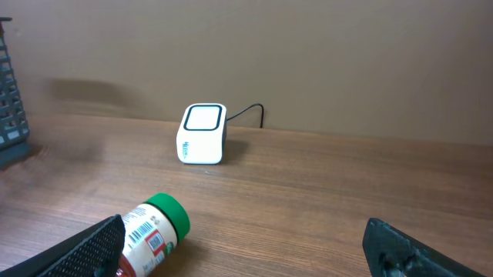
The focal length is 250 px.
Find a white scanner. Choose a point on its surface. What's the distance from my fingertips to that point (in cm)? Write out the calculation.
Where the fingertips would meet: pixel (243, 229), depth ≈ 9.5 cm
White scanner: pixel (201, 137), depth ≈ 47.6 cm
Forward = object depth − fingertip depth = 47.6 − 9.5 = 38.1 cm
Right of the fingertips ≈ -8.1 cm
Down from the fingertips ≈ -3.6 cm
Distance = √(forward² + right² + down²) = √(38.1² + (-8.1)² + (-3.6)²) = 39.1 cm
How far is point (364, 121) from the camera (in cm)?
58.4
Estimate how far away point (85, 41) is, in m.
0.674
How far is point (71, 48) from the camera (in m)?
0.696
